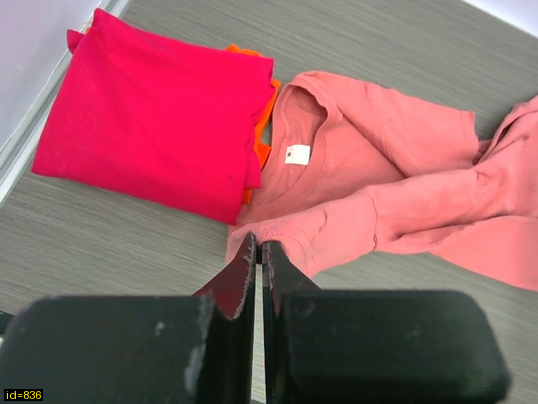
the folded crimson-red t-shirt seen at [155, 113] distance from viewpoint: 35.8cm.
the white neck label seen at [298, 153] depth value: 43.2cm.
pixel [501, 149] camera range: 46.3cm.
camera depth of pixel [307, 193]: 42.3cm.
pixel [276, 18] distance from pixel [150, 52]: 21.0cm.
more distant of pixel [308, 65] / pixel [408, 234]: Pixel [308, 65].
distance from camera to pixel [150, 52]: 37.5cm.
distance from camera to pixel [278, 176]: 42.0cm.
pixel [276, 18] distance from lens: 48.7cm.
